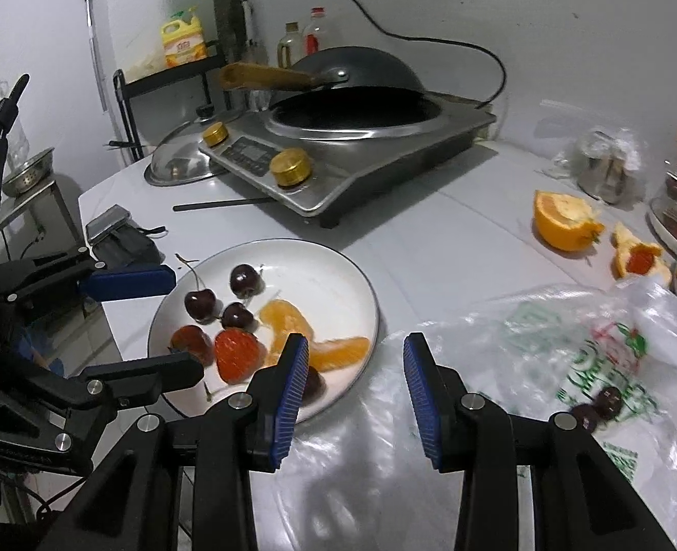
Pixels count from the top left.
**How far is the point at (318,333) from where the picture was taken (mm)? A rough figure will do. Leave out the unit.**
247

**From the camera's point of view, is the crinkly plastic bag at (539,364) more than 340 mm away? (Y/N)**
N

**If you measured straight from the crinkly plastic bag at (539,364) to the point at (225,76) with a ruler, what would you get (mm)? A rough figure will do. Leave out the unit.**
368

**Which has the larger depth value, the point at (342,305) or the point at (382,241)?**
point at (382,241)

**Which is nearest the camera out of the point at (117,222) and the point at (131,67)?**
point at (117,222)

**The point at (584,369) closer than the point at (225,76)? (Y/N)**
Y

**How far are the point at (382,241) and the point at (117,222) from each other (mm)? A rough figure will do. Leave out the unit.**
356

